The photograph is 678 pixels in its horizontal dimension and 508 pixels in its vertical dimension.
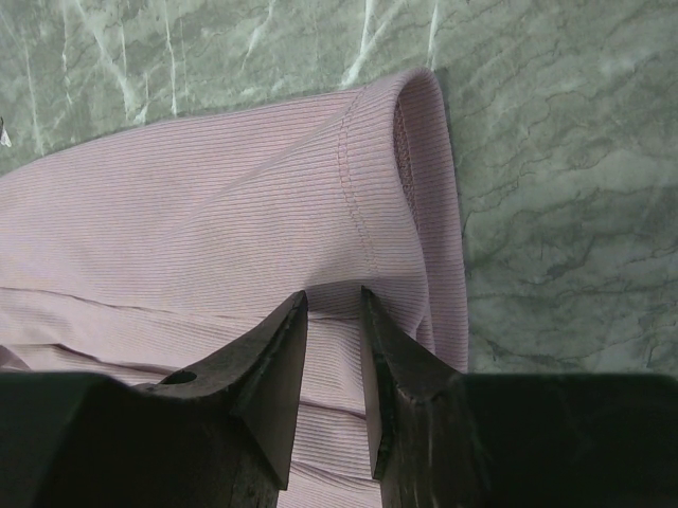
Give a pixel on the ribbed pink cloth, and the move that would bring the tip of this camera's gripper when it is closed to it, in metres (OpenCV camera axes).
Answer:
(244, 180), offset (-0.032, -0.045, 0.003)

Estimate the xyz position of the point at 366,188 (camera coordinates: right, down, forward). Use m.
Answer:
(0.006, -0.020, 0.130)

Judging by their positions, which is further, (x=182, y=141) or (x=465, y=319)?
(x=182, y=141)

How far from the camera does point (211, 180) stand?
0.159 metres

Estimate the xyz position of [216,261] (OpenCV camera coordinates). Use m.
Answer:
(-0.053, 0.004, 0.167)

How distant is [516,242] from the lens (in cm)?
12.5

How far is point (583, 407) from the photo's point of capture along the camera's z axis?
0.106ft

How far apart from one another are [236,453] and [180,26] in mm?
146

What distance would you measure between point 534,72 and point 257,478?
0.117 meters

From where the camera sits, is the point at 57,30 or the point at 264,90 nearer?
the point at 264,90

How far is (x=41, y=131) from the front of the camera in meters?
0.195

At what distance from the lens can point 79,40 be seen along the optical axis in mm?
168

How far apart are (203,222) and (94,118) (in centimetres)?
7.2

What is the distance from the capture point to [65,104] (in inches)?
7.19

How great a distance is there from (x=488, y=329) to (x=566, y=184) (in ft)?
0.168

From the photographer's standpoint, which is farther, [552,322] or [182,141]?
[182,141]

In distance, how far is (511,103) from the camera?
0.114m

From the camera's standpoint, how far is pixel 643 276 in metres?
0.114
